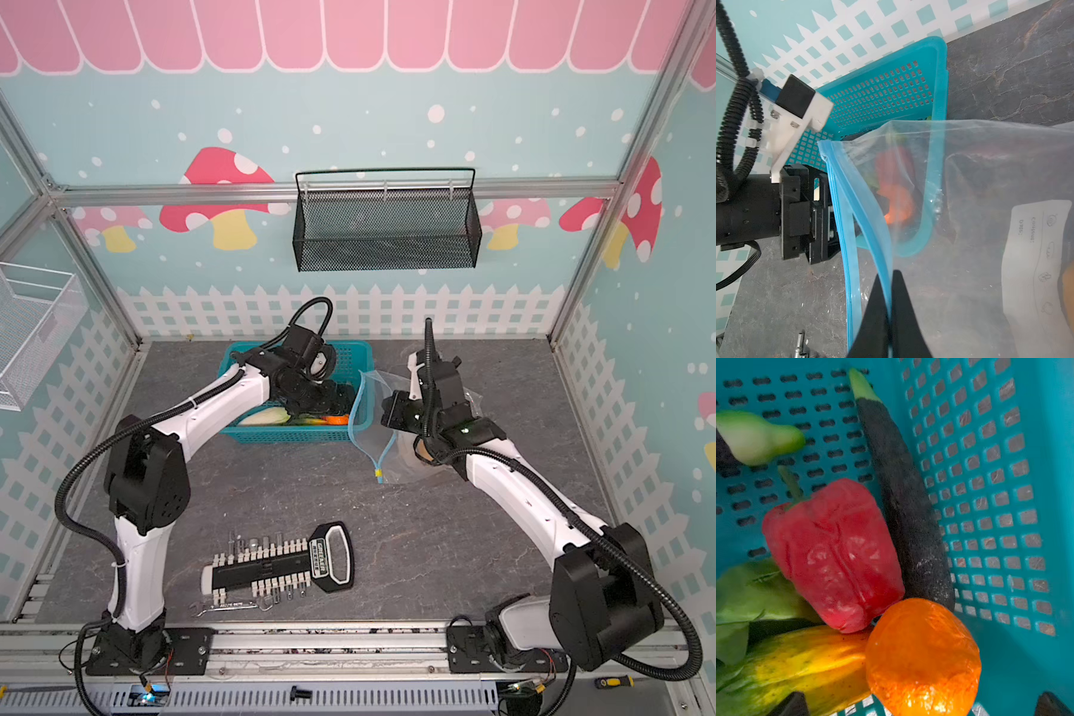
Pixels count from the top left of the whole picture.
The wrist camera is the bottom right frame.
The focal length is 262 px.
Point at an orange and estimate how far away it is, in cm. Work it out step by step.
Position in the image: (921, 663)
Edges: (878, 622), (970, 709)
Apparent span = √((970 - 878)² + (709 - 622)²) = 127 px
Real span ≈ 5.6 cm
Distance = focal length · real span / apparent span = 262 · 5.6 / 127 = 11.6 cm
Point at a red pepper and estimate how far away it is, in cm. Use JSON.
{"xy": [832, 553], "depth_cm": 11.9}
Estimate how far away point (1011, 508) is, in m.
0.13
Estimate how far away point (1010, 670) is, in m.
0.15
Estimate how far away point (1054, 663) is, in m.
0.13
